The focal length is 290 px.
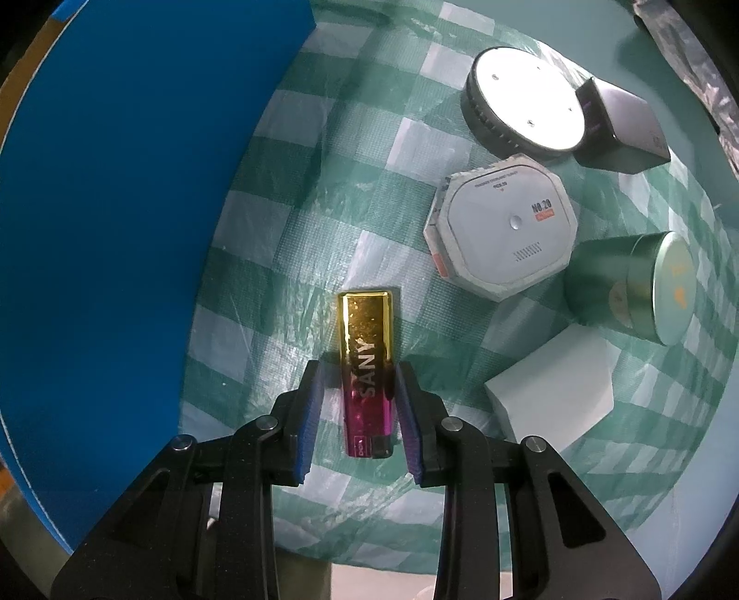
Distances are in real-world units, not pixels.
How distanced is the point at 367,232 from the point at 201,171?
0.073 metres

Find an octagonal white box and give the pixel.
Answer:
(504, 226)

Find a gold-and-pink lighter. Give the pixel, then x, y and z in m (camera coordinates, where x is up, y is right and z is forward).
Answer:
(369, 369), at (-0.030, 0.005, 0.117)

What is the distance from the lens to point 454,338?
0.115m

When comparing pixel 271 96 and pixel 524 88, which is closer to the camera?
pixel 524 88

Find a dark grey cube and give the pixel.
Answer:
(624,129)

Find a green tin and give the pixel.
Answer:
(632, 289)

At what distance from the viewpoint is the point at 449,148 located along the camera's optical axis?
0.351 ft

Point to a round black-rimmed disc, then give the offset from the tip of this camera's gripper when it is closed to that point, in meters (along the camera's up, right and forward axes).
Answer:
[527,104], offset (0.111, 0.064, -0.054)

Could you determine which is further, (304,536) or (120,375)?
(304,536)

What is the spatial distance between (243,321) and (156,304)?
40mm

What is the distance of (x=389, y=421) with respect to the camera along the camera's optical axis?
0.121 metres

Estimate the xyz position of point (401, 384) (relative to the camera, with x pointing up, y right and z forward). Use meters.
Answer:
(-0.032, 0.016, 0.104)

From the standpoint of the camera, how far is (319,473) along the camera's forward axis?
0.126 m

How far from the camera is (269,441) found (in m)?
0.071

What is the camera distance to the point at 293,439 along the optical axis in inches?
2.85

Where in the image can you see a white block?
[554, 396]

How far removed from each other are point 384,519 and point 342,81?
0.759 feet

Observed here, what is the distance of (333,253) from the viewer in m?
0.115

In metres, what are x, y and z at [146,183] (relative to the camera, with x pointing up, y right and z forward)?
(0.036, -0.067, 0.066)

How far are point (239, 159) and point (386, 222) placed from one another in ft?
0.244

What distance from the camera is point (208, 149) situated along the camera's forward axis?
90 mm
